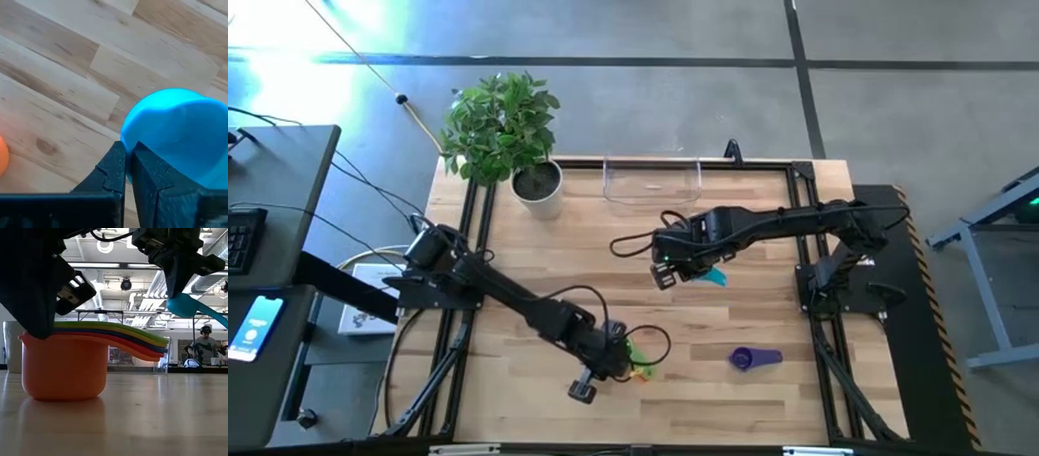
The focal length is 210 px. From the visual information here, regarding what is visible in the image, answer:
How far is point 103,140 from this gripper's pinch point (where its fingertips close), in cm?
16.2

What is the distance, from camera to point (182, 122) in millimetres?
127

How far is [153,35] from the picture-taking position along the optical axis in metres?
0.237

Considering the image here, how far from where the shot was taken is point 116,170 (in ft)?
0.233

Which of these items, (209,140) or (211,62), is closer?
(209,140)

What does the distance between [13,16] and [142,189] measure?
261mm

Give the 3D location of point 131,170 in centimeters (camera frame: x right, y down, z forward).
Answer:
(0.8, 2.5, 9.2)

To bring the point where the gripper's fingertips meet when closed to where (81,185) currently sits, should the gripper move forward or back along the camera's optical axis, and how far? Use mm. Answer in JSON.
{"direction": "back", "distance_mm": 48}

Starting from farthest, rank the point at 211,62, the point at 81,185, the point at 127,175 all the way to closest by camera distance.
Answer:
1. the point at 211,62
2. the point at 127,175
3. the point at 81,185

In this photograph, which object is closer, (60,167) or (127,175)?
(127,175)

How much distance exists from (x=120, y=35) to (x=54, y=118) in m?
0.133

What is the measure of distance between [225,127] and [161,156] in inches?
1.61

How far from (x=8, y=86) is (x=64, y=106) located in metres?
0.080

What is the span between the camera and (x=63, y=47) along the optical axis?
0.249 metres

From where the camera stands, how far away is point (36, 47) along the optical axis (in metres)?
0.252

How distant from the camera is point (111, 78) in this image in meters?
0.252

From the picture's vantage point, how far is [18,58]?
0.842 feet

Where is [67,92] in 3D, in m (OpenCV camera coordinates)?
(-0.059, -0.028, 0.260)

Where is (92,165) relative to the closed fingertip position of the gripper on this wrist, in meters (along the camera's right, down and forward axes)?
(-0.037, 0.051, 0.169)

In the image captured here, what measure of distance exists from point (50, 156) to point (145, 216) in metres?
0.230

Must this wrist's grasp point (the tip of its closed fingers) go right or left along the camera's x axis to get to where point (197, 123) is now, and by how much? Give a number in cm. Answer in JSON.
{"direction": "right", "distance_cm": 4.3}

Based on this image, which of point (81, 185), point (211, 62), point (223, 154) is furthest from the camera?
point (211, 62)

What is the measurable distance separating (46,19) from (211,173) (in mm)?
237

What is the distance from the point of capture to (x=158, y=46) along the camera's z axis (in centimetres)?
23.9

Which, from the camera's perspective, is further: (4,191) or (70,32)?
(4,191)

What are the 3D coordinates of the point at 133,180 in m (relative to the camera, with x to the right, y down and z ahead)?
(0.009, 0.030, 0.092)

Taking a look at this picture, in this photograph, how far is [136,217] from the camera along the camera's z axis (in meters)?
0.291
